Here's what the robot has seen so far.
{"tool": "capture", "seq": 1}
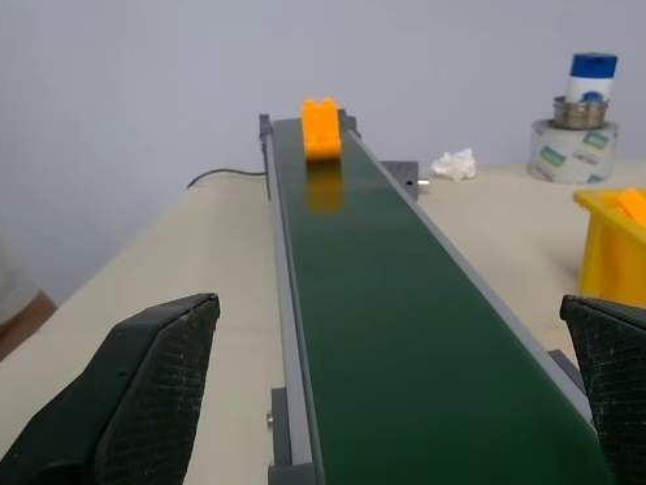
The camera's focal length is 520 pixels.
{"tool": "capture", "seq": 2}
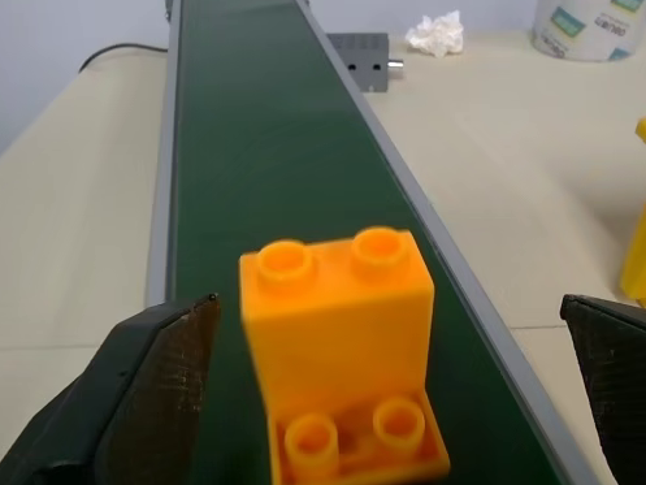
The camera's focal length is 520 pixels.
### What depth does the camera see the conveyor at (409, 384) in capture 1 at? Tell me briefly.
Maybe 6.0 in.

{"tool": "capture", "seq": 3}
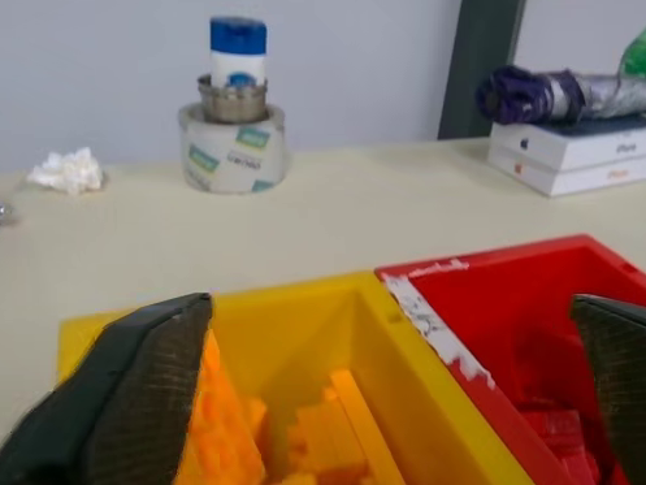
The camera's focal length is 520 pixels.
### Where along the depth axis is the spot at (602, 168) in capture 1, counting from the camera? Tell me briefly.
About 22.9 in.

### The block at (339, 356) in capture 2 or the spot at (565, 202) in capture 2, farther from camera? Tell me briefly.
The spot at (565, 202) in capture 2, I'd say.

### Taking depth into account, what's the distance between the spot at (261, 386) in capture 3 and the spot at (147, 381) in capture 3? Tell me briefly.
About 5.7 in apart.

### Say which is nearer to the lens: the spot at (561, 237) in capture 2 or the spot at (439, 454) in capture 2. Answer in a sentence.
It looks like the spot at (439, 454) in capture 2 is nearer.

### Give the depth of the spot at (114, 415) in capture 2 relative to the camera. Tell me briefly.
Roughly 2.4 in.

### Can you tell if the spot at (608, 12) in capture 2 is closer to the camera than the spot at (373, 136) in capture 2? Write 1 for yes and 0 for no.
0

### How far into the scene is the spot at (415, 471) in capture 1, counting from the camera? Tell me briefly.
Estimated at 4.7 in.

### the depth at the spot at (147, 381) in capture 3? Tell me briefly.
Approximately 2.8 in.

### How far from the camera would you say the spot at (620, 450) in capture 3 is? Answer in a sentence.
I'd say 3.2 in.

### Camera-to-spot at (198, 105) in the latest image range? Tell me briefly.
19.0 in.

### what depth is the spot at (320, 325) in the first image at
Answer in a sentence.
I'd say 7.3 in.

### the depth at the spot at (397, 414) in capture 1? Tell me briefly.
Close to 5.5 in.

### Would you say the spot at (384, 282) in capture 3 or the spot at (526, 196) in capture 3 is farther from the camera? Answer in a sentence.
The spot at (526, 196) in capture 3 is the farther one.

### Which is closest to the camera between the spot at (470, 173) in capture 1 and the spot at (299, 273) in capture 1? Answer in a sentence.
That would be the spot at (299, 273) in capture 1.

